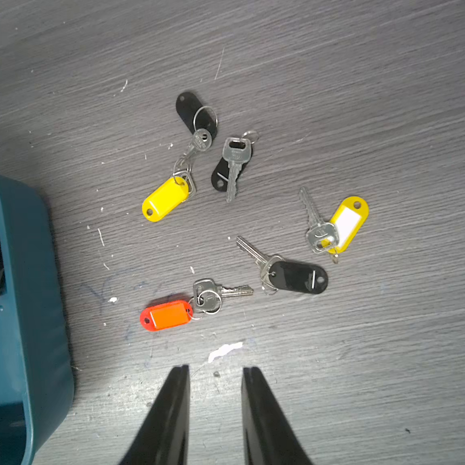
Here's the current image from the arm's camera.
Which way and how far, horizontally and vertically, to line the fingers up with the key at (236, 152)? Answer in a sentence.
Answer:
The planar move that aligns the end effector with the key at (236, 152) is 0.8 centimeters right and 3.3 centimeters up.
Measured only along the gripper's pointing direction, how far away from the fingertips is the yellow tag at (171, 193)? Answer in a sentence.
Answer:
In the pointing direction, the distance still to close between the jaws and the yellow tag at (171, 193) is 16.7 centimeters.
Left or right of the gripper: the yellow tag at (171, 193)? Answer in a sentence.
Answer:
Compared with the jaws, the yellow tag at (171, 193) is off to the left.
